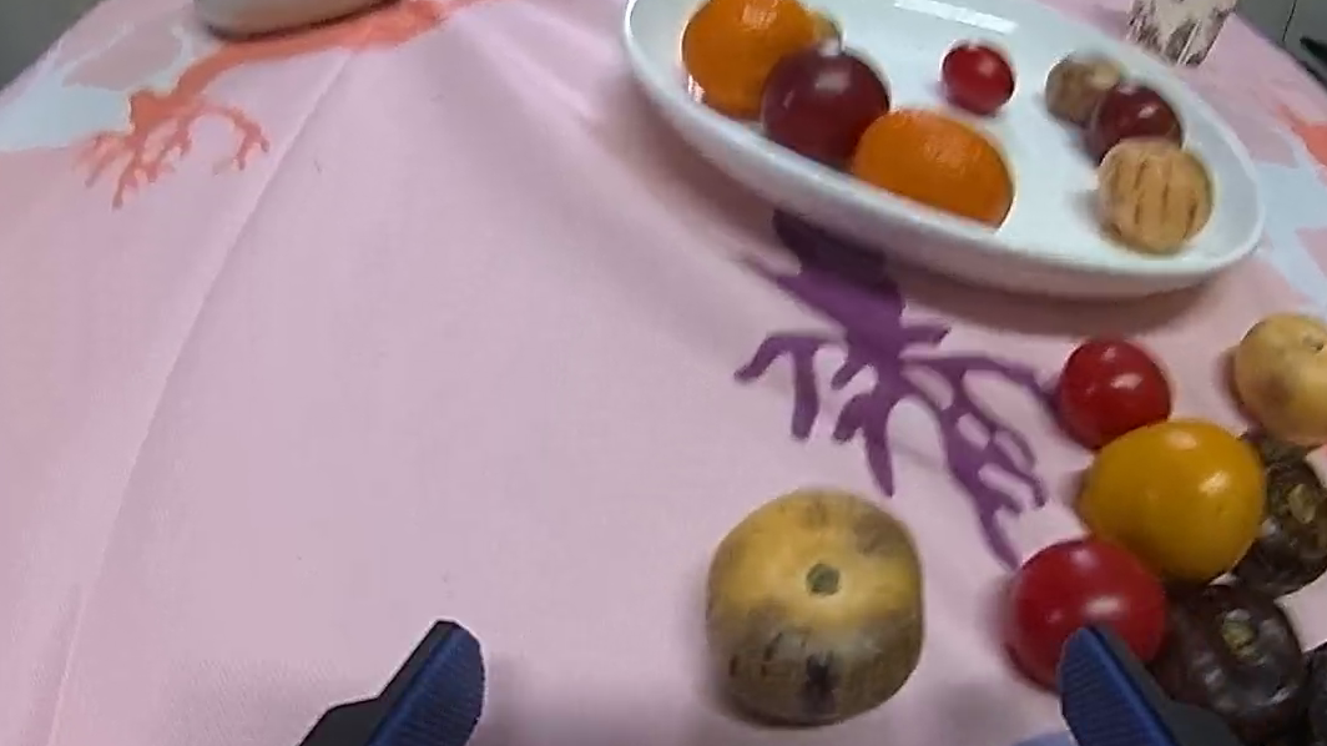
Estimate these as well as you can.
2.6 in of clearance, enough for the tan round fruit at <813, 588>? yes
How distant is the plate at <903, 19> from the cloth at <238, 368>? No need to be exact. approx 13 in
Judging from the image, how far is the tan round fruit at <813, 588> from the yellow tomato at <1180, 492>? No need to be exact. Around 3 in.
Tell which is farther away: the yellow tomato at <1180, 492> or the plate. The plate, I'd say.
